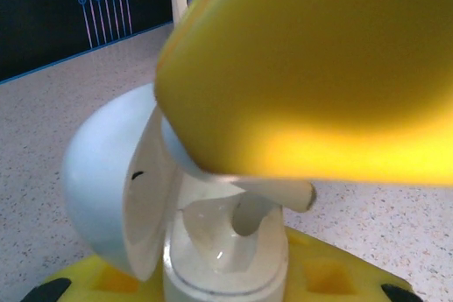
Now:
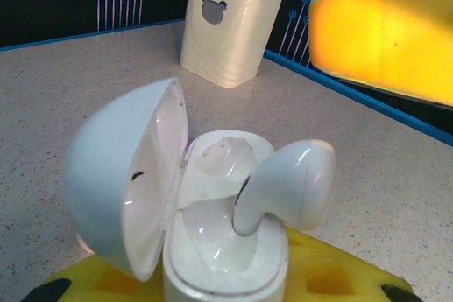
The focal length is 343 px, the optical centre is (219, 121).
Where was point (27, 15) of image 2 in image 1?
[18, 45]
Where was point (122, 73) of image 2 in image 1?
[120, 83]
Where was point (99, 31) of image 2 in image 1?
[92, 47]
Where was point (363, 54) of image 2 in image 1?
moved
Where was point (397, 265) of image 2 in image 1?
[437, 223]
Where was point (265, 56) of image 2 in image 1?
hidden
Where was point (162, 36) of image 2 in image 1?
[155, 40]
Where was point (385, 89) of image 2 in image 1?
moved
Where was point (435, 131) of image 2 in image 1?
out of view
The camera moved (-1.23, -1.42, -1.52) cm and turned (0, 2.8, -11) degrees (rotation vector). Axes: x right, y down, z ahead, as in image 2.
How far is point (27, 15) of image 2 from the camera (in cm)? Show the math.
Same point in image 1: (18, 45)
Lens distortion: small
With the camera's turn undone = (18, 45) rotated by (0, -2.8, 11) degrees = (14, 3)
Shift in x = 14 - 27 = -13 px
Pixels from centre = 14 - 219 = -205 px
Depth = (focal length * move right - pixels from centre * move ahead) / shift = (343 * (-1.23) - (-205) * (-1.52)) / (-13) = (-421.89 - 311.6) / (-13) = -733.49 / (-13) = 56.4 cm
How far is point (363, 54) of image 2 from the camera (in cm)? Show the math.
Same point in image 1: it moved, so can't triangulate
Depth ≈ 8.2 cm
